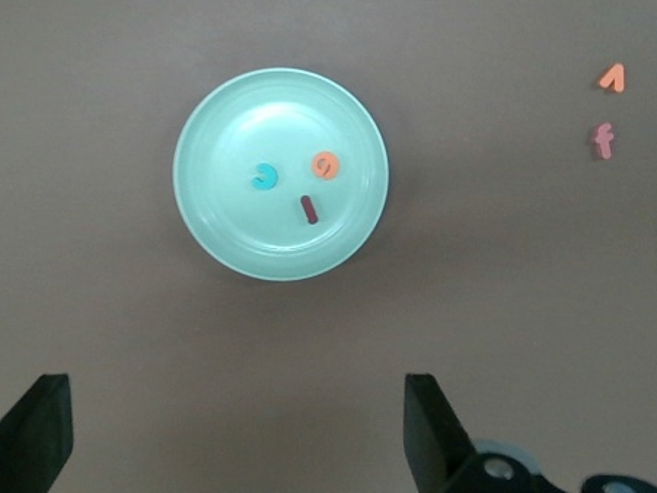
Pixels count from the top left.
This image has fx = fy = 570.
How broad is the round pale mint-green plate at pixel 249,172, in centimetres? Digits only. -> 19.8
